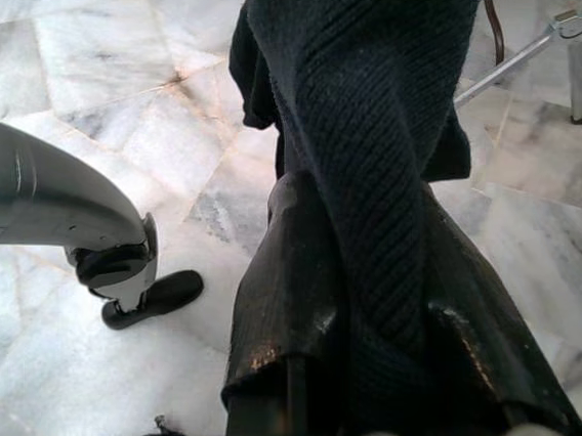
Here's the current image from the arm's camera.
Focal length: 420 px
Less than 200 centimetres between the lens and the spot at x=112, y=379? Write 1 for yes and 0 for no.
1

Quick one: depth of the spot at x=183, y=155? Round it.
approx. 93 centimetres

Depth of the spot at x=557, y=356 from the viewer? Round it.
approx. 78 centimetres

Which is further into the scene, the spot at x=552, y=32 or the spot at x=515, y=103?
the spot at x=515, y=103

Please report the distance between the lens and the spot at x=506, y=140. Round it.
approx. 97 centimetres

